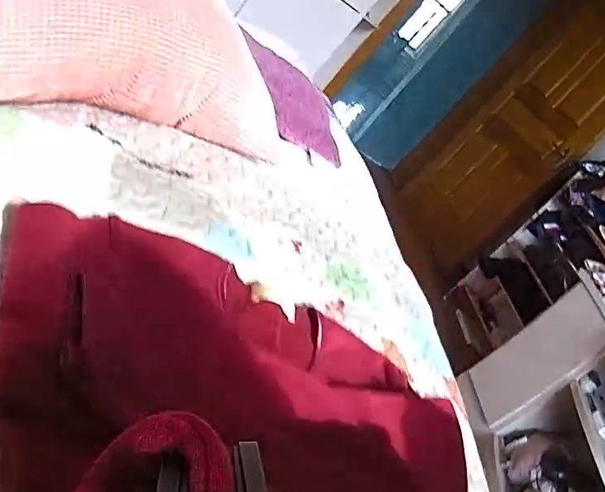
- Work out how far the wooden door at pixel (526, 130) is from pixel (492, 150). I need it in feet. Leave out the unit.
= 0.8
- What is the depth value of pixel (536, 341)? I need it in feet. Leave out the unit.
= 5.5
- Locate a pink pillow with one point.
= (80, 23)
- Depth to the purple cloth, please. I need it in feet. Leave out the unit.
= 2.9
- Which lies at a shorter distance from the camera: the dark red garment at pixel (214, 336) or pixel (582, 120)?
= dark red garment at pixel (214, 336)
